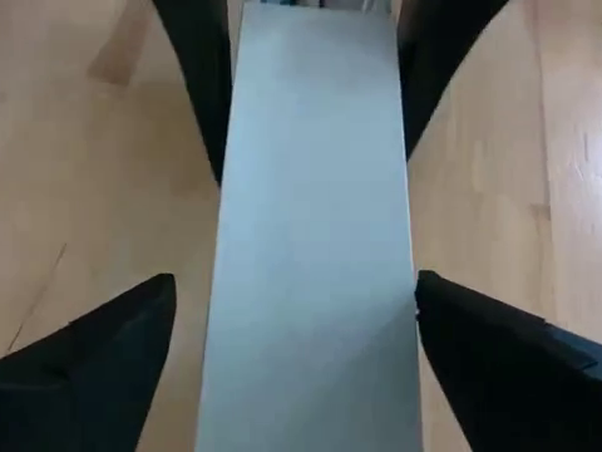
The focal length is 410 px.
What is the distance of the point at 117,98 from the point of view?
162 mm

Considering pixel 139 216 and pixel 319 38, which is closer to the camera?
pixel 319 38

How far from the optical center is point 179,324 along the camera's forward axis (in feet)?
0.46

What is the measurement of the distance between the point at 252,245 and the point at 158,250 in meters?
0.07

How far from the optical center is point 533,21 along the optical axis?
0.20 m

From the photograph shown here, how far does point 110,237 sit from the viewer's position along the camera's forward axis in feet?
0.48

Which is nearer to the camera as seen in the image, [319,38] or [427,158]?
[319,38]

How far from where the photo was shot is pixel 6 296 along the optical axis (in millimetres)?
135

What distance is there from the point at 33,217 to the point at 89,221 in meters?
0.02

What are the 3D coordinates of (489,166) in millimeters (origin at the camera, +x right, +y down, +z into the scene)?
(76, -24, 171)

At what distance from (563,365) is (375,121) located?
0.07m

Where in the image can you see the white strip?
[314,226]

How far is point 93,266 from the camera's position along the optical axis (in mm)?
141

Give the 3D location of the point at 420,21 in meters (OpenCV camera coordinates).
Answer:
(0.031, -0.053, 0.108)

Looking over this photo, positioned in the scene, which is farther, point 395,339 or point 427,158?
point 427,158

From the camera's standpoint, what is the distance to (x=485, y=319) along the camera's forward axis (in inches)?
3.20

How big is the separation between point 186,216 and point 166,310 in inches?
2.45

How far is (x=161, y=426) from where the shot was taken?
129 millimetres
